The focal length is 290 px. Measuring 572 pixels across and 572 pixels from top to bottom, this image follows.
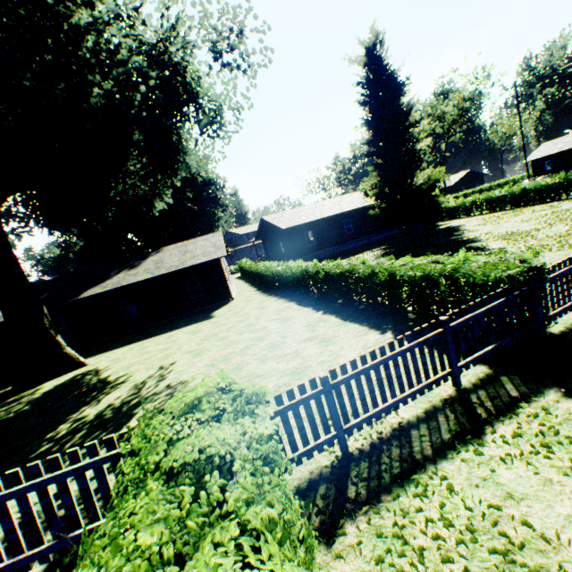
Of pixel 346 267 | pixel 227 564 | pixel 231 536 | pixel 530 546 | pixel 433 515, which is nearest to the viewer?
pixel 227 564

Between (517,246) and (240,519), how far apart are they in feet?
55.9

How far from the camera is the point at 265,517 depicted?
1683 mm

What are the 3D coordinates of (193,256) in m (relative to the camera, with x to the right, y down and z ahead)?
(-7.17, -2.25, 22.17)

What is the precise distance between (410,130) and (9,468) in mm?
36180

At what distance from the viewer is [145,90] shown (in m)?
10.7

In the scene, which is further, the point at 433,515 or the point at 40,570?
the point at 40,570

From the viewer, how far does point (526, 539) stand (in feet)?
9.41

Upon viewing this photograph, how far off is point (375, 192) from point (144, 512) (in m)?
32.0

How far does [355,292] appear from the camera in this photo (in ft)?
37.7

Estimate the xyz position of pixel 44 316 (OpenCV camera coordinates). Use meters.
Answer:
(-12.97, 1.65, 15.34)

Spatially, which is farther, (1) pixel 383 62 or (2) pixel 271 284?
(1) pixel 383 62

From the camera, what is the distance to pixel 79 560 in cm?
174

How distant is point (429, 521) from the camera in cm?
328

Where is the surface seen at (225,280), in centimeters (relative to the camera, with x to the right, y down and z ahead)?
(-475, -46, 2252)

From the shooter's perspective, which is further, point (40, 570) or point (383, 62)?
point (383, 62)

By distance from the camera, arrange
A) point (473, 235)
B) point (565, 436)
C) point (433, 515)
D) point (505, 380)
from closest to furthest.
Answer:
point (433, 515)
point (565, 436)
point (505, 380)
point (473, 235)

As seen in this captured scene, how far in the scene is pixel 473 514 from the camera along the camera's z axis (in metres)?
3.20

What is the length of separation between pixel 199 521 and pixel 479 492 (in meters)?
3.50

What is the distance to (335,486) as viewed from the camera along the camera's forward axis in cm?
406

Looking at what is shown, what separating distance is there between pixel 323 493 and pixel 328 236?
97.8 ft

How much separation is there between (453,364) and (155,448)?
502 cm

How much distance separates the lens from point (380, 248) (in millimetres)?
27688
